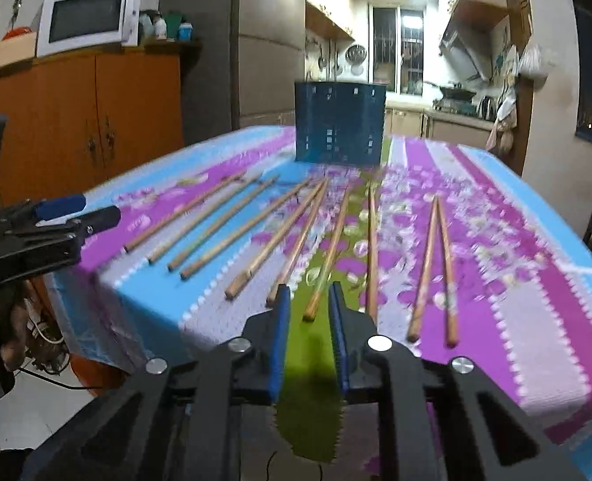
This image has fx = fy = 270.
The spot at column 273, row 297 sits 0.170 m from the camera.
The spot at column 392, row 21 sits 2.571 m from the camera.
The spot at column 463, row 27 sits 1.393 m from the camera.
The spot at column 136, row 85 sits 0.751 m from the camera.
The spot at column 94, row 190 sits 0.390 m from the camera.
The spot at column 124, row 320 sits 0.175 m from the camera.
